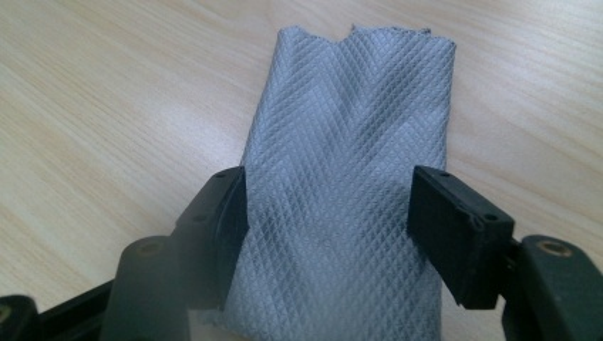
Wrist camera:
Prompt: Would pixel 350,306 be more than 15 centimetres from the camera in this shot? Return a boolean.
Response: false

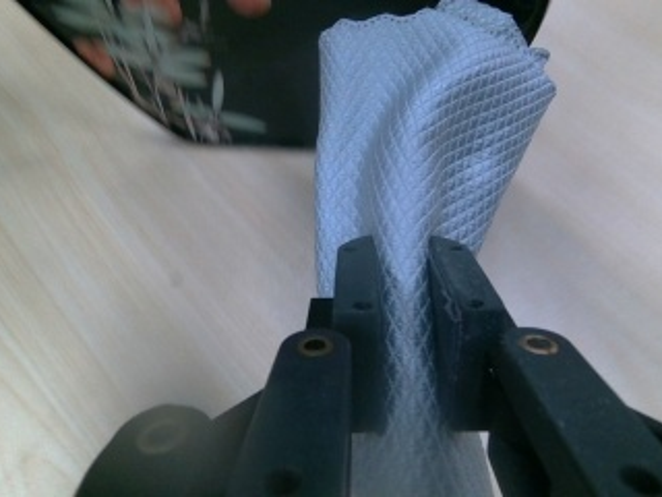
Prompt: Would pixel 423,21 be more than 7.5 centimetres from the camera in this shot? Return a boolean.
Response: true

